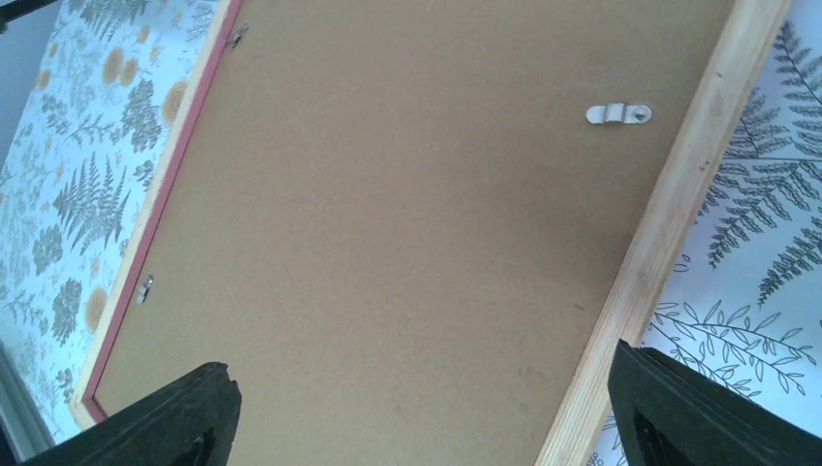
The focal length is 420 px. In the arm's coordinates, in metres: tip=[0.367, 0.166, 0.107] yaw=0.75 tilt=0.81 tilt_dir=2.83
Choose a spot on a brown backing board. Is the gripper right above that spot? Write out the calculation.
Brown backing board: pixel (403, 211)
Where the gripper would land: (525, 364)
Error right in the image ~ -0.056 m
Error up in the image ~ 0.074 m
Image right, in the arm's axes = (cos(yaw), sin(yaw)) = (cos(0.75), sin(0.75)) = (0.732, 0.682)
Image up, in the arm's axes = (-sin(yaw), cos(yaw)) = (-0.682, 0.732)
Move = error right * image right + error up * image up = -0.056 * (0.732, 0.682) + 0.074 * (-0.682, 0.732) = (-0.091, 0.016) m
New position = tip + move = (0.367, 0.166) + (-0.091, 0.016) = (0.276, 0.182) m
Distance to move = sqrt((-0.091)**2 + 0.016**2) = 0.092 m
Lined up (within 0.02 m)? 0.092 >= 0.02, so no
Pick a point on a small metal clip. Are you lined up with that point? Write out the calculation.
Small metal clip: pixel (240, 31)
Where the gripper would land: (525, 364)
Error right in the image ~ -0.192 m
Error up in the image ~ 0.232 m
Image right, in the arm's axes = (cos(yaw), sin(yaw)) = (cos(0.75), sin(0.75)) = (0.732, 0.682)
Image up, in the arm's axes = (-sin(yaw), cos(yaw)) = (-0.682, 0.732)
Move = error right * image right + error up * image up = -0.192 * (0.732, 0.682) + 0.232 * (-0.682, 0.732) = (-0.299, 0.039) m
New position = tip + move = (0.367, 0.166) + (-0.299, 0.039) = (0.068, 0.205) m
Distance to move = sqrt((-0.299)**2 + 0.039**2) = 0.302 m
Lined up (within 0.02 m)? 0.302 >= 0.02, so no
